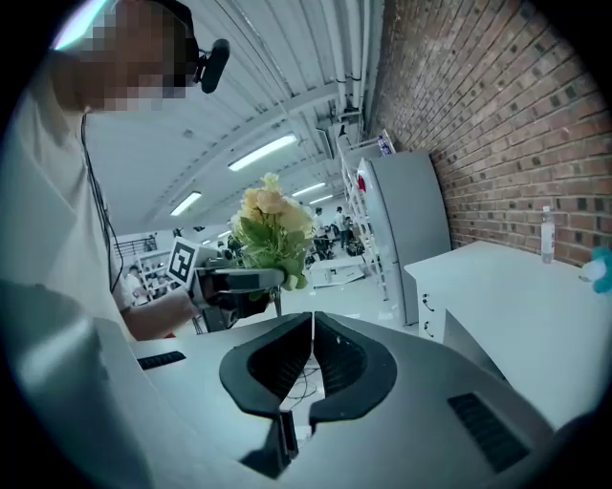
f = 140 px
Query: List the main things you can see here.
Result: A person, a bunch of flowers, black gripper jaws, a clear bottle, a white counter, a tall grey cabinet or fridge and a brick wall.
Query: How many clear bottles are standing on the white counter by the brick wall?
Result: Just one
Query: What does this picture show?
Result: A wide, round view from a gripper shows a person on the left, whose hand holds another gripper by a bunch of pale yellow flowers, in a large room with a brick wall, a tall grey cabinet or fridge and a white counter.
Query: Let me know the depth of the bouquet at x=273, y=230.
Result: 0.19 m
